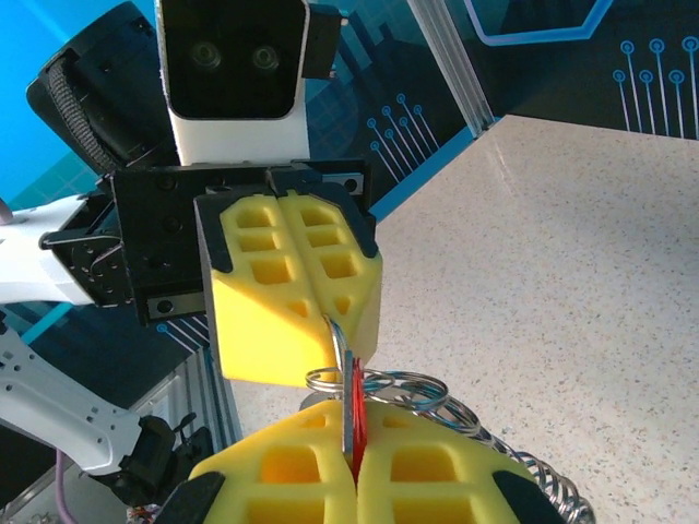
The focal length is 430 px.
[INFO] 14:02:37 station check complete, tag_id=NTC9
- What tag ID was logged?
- The logged tag ID is NTC9.
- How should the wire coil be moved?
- Gently, without stretching or snagging it.
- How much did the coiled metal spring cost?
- I can't tell the coil's price from a photo.
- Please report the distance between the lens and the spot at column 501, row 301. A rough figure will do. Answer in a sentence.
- The depth is 21 inches.
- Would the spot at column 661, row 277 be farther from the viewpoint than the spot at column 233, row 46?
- yep
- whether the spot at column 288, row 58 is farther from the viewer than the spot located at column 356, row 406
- yep
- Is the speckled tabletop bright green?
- No, the speckled tabletop is a pale, whitish beige.
